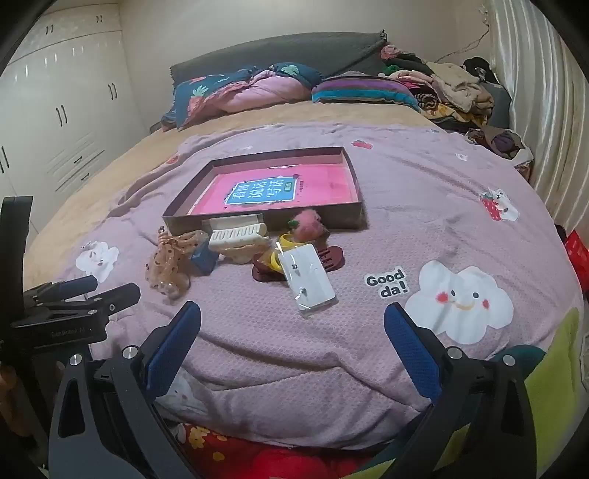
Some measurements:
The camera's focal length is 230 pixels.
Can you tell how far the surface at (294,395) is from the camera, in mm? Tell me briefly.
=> About 182mm from the camera.
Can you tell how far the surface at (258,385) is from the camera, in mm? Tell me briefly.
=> Somewhere near 191mm.
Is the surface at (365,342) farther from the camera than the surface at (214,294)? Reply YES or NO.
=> NO
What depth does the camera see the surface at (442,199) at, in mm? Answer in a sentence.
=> It's 325mm away.
